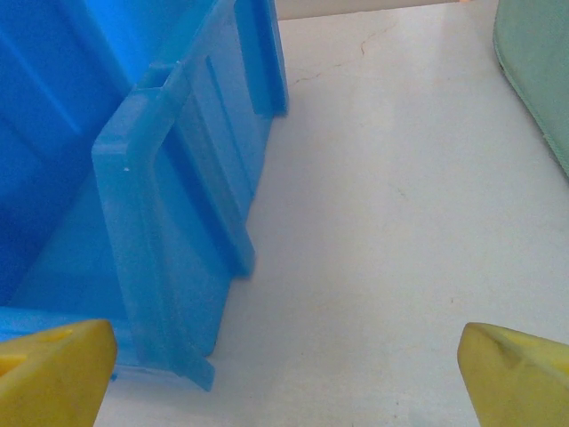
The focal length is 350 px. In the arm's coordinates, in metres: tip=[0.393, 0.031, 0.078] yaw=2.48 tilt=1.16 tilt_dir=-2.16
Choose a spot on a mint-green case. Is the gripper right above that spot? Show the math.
Mint-green case: at (537, 80)
Where the gripper would land: (310, 394)
Offset right in the image ~ 0.146 m
Offset up in the image ~ 0.164 m
Image right, in the arm's axes = (cos(yaw), sin(yaw)) = (cos(2.48), sin(2.48)) = (-0.789, 0.614)
Image up, in the arm's axes = (-sin(yaw), cos(yaw)) = (-0.614, -0.789)
Move = offset right * image right + offset up * image up = 0.146 * (-0.789, 0.614) + 0.164 * (-0.614, -0.789) = (-0.216, -0.040) m
Goal = tip + move = (0.393, 0.031) + (-0.216, -0.040) = (0.177, -0.009) m
Distance to move = sqrt((-0.216)**2 + (-0.040)**2) = 0.220 m
Lined up (within 0.02 m)? 0.220 >= 0.02, so no
